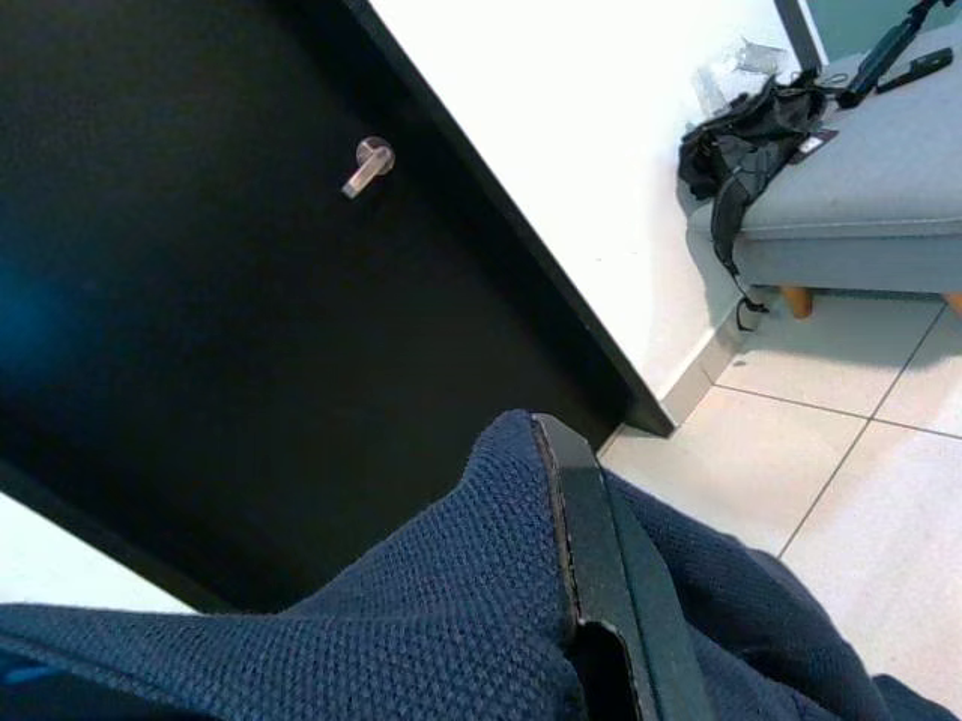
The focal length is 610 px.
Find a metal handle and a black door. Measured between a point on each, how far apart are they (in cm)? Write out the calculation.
Metal handle: pixel (364, 165), depth ≈ 104.8 cm
Black door: pixel (226, 272), depth ≈ 96.3 cm
Offset in the image plane ≈ 28.1 cm
Depth offset = 104.8 - 96.3 = 8.5 cm
Distance = √(offset in the image plane² + depth offset²) = √(28.1² + 8.5²) = 29.4 cm
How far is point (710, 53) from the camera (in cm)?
124.5
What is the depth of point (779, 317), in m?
1.366
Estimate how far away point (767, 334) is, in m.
1.356
